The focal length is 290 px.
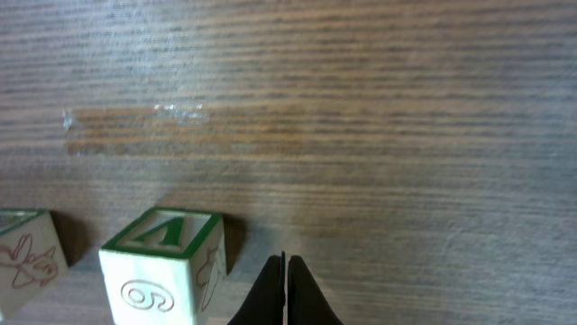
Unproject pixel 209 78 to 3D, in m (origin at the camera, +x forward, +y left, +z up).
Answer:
(0.095, 0.025, 0.027)

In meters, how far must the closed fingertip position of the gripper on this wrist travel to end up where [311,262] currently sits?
0.019

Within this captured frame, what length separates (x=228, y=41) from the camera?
9.1cm

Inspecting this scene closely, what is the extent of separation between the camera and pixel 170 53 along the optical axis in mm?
94

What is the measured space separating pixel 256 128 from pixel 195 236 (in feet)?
0.134

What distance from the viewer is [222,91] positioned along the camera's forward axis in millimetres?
96

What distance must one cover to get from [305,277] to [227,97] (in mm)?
60

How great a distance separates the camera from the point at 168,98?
9.9cm

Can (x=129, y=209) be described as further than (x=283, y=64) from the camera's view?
Yes

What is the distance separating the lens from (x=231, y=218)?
11.0cm

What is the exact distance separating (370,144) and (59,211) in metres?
0.128

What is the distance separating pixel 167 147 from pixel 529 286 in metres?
0.137

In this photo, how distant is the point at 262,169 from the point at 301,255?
3.6cm

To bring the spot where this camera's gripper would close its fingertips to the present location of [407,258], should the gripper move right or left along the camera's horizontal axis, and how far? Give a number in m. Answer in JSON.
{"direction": "right", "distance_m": 0.044}

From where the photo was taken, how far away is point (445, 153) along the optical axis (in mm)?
92

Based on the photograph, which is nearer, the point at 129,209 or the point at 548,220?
the point at 548,220

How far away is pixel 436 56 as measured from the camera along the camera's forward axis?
8.4cm

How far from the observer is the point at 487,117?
0.285 ft

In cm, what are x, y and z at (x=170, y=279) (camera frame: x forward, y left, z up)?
(8.6, 3.4, -3.5)

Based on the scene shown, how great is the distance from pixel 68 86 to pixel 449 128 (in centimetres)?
13.0

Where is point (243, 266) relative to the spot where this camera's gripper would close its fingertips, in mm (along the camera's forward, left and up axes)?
(21, 16, -7)

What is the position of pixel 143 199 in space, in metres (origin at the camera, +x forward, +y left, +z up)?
(0.113, 0.055, -0.015)

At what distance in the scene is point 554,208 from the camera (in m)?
0.092

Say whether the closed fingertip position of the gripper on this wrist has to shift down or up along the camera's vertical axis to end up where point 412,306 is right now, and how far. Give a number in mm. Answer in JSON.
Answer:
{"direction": "down", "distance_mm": 20}
